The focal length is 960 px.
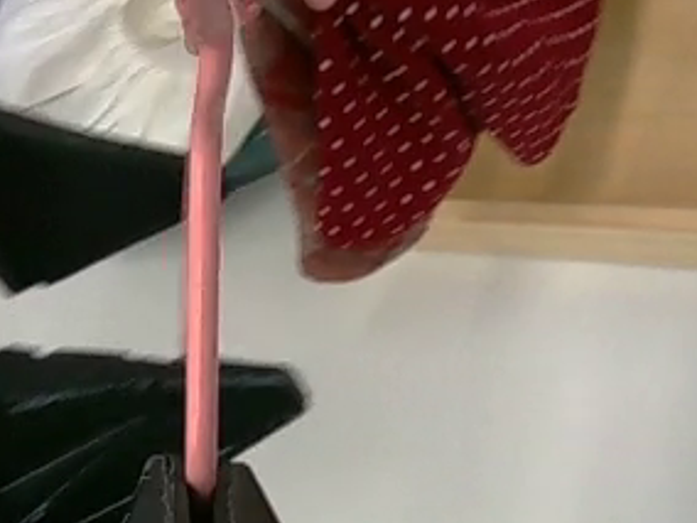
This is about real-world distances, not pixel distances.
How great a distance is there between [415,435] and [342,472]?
55mm

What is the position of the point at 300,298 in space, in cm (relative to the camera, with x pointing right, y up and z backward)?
(-3.6, -2.8, -70.8)

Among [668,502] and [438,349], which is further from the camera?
[438,349]

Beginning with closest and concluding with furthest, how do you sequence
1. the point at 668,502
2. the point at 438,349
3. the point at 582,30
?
the point at 582,30 → the point at 668,502 → the point at 438,349

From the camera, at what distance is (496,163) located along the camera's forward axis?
698 mm

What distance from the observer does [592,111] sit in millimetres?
692

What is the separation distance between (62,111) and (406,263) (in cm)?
27.2

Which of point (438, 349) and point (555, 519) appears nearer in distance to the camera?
point (555, 519)

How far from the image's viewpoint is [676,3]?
70.6cm

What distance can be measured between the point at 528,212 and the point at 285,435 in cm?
21.9

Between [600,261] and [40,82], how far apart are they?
15.98 inches

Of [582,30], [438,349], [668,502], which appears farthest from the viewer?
[438,349]

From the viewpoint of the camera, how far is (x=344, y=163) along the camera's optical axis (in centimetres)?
34.5

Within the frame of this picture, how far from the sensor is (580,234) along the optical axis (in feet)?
2.032

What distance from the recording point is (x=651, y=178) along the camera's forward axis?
0.655 metres

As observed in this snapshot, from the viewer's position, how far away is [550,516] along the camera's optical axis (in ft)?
1.915

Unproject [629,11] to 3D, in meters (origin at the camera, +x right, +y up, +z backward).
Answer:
(0.191, 0.171, -0.716)

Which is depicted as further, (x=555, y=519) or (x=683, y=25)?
(x=683, y=25)

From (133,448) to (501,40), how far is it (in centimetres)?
27.0

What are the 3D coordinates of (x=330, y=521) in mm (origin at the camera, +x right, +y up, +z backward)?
(-12, -172, -626)

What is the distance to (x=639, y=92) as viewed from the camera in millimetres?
686

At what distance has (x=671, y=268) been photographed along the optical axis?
62.9 centimetres
